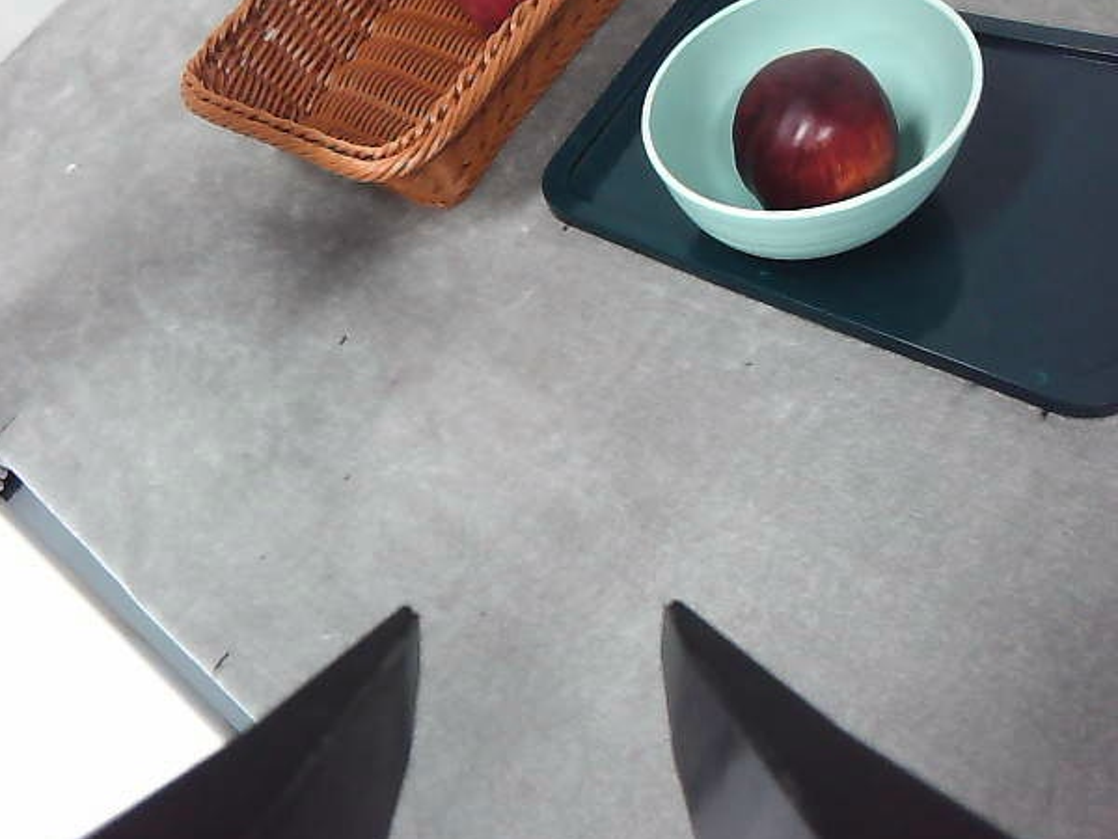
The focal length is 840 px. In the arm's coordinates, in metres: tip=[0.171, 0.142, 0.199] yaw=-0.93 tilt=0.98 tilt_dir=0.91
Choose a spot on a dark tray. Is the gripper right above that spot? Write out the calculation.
Dark tray: at (992, 288)
Where the gripper would land: (743, 805)
Offset right in the picture ≈ 0.115 m
Offset up in the picture ≈ 0.170 m
Picture right, in the arm's axes = (cos(yaw), sin(yaw)) = (cos(-0.93), sin(-0.93)) = (0.598, -0.802)
Picture up, in the arm's axes = (-sin(yaw), cos(yaw)) = (0.802, 0.598)
Move = offset right × picture right + offset up × picture up = 0.115 × (0.598, -0.802) + 0.170 × (0.802, 0.598) = (0.205, 0.009) m
Target = tip + move = (0.171, 0.142) + (0.205, 0.009) = (0.376, 0.151) m
Distance to move = √(0.205² + 0.009²) = 0.205 m
Lined up (within 0.02 m)? 0.205 ≥ 0.02, so no
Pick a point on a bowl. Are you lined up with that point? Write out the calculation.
Bowl: at (921, 51)
Where the gripper would land: (743, 805)
Offset right in the picture ≈ 0.107 m
Offset up in the picture ≈ 0.251 m
Picture right, in the arm's axes = (cos(yaw), sin(yaw)) = (cos(-0.93), sin(-0.93)) = (0.598, -0.802)
Picture up, in the arm's axes = (-sin(yaw), cos(yaw)) = (0.802, 0.598)
Move = offset right × picture right + offset up × picture up = 0.107 × (0.598, -0.802) + 0.251 × (0.802, 0.598) = (0.265, 0.064) m
Target = tip + move = (0.171, 0.142) + (0.265, 0.064) = (0.436, 0.206) m
Distance to move = √(0.265² + 0.064²) = 0.273 m
Lined up (within 0.02 m)? 0.273 ≥ 0.02, so no
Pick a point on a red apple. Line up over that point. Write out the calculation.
Red apple: at (813, 125)
Where the gripper would land: (743, 805)
Offset right in the picture ≈ 0.063 m
Offset up in the picture ≈ 0.212 m
Picture right, in the arm's axes = (cos(yaw), sin(yaw)) = (cos(-0.93), sin(-0.93)) = (0.598, -0.802)
Picture up, in the arm's axes = (-sin(yaw), cos(yaw)) = (0.802, 0.598)
Move = offset right × picture right + offset up × picture up = 0.063 × (0.598, -0.802) + 0.212 × (0.802, 0.598) = (0.208, 0.076) m
Target = tip + move = (0.171, 0.142) + (0.208, 0.076) = (0.379, 0.218) m
Distance to move = √(0.208² + 0.076²) = 0.221 m
Lined up before the move (within 0.02 m)? 0.221 ≥ 0.02, so no
